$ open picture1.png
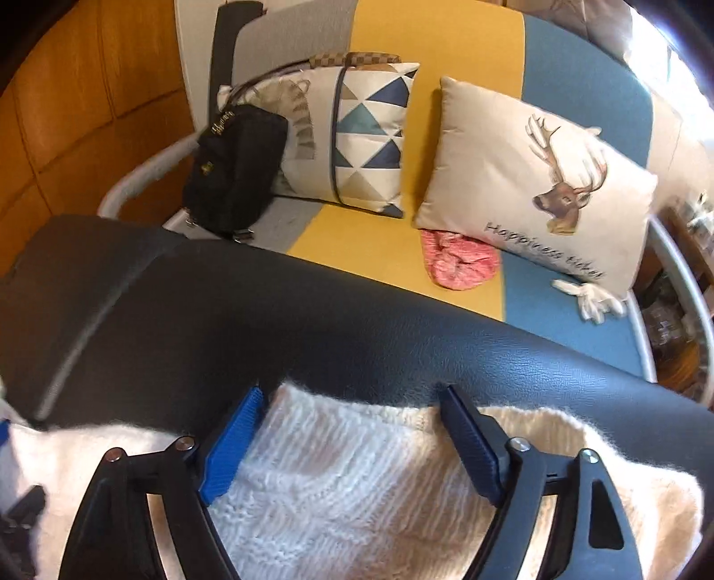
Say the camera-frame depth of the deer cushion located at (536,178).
roughly 13.1 in

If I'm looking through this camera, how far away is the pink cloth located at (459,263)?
roughly 16.6 in

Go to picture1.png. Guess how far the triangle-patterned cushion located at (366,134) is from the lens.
roughly 16.1 in

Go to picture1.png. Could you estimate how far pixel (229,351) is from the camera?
roughly 5.0 in

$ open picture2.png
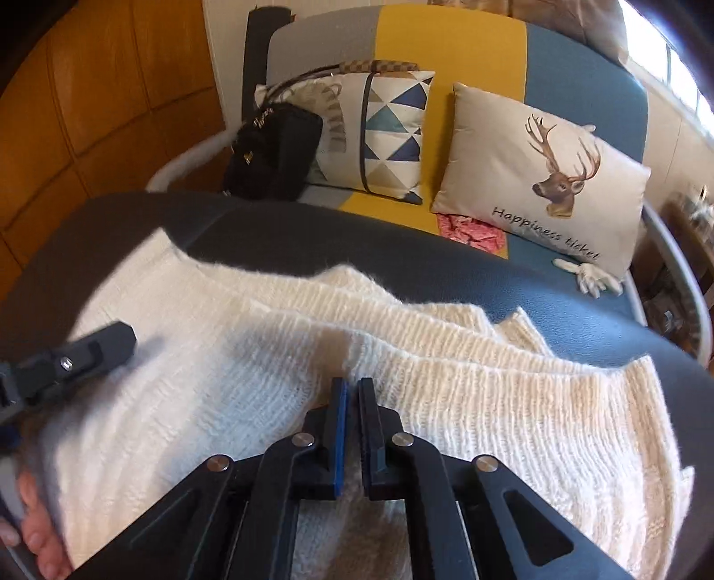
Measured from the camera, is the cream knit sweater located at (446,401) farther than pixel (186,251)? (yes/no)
no

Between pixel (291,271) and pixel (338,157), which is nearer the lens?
pixel (291,271)

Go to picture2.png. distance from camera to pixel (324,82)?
roughly 18.5 in

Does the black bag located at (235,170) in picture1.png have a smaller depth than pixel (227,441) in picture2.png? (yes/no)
no

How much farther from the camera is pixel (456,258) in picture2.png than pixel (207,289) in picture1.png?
2.0 in

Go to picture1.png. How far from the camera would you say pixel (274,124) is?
roughly 15.6 in

